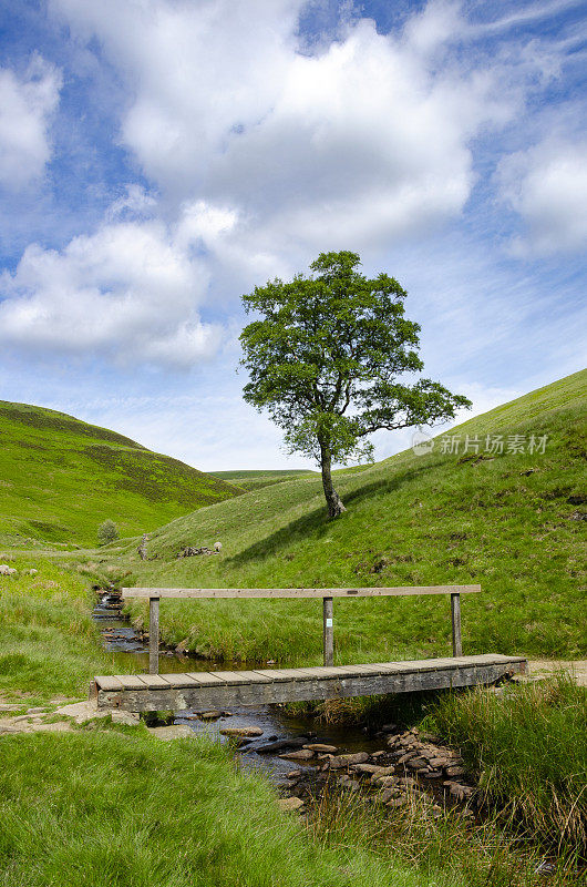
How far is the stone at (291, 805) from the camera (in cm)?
736.3
